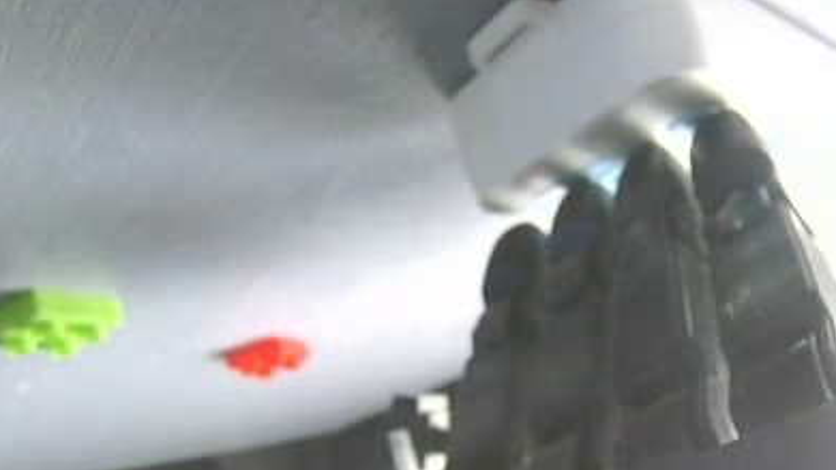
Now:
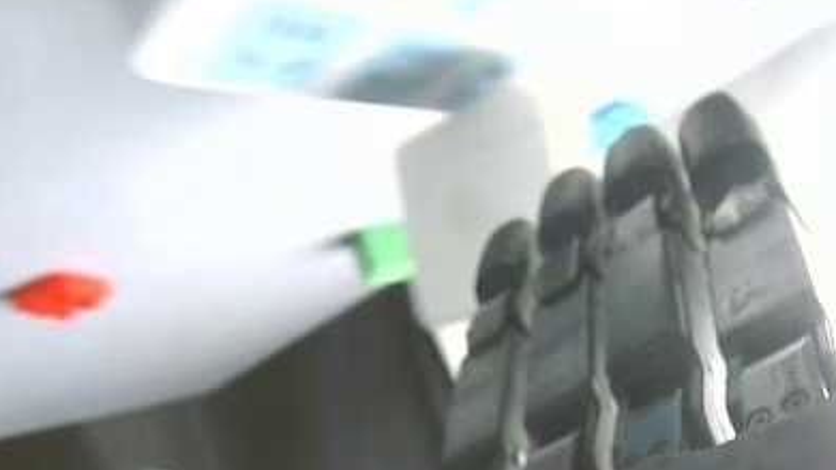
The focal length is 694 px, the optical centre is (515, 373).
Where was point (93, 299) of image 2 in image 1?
[295, 360]
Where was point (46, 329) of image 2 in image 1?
[235, 379]
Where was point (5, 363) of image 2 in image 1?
[188, 405]
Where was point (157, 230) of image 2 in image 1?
[367, 305]
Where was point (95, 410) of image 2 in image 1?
[233, 443]
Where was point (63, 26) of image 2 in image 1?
[390, 155]
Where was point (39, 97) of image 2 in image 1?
[341, 207]
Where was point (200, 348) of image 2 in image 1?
[344, 396]
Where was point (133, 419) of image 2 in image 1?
[264, 453]
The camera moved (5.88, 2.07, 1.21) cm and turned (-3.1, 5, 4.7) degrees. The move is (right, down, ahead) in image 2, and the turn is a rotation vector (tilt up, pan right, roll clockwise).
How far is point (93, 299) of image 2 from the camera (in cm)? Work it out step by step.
In image 1: (295, 360)
Lens distortion: small
With the camera's turn undone = (295, 360) rotated by (3.1, -5, -4.7) degrees = (224, 343)
Parallax in x = 224 - 93 = 131 px
Pixels from centre = 224 - 515 = -291 px
Depth = (focal length · move right - pixels from centre · move ahead) / parallax = (694 · 5.88 - (-291) · 1.21) / 131 = (4080.72 - (-352.11)) / 131 = 4432.83 / 131 = 33.8 cm
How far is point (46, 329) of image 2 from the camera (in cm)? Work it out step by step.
In image 1: (235, 379)
Lens distortion: small
With the camera's turn undone = (235, 379) rotated by (3.1, -5, -4.7) degrees = (162, 367)
Parallax in x = 162 - 46 = 116 px
Pixels from centre = 162 - 515 = -353 px
Depth = (focal length · move right - pixels from centre · move ahead) / parallax = (694 · 5.88 - (-353) · 1.21) / 116 = (4080.72 - (-427.13)) / 116 = 4507.85 / 116 = 38.9 cm
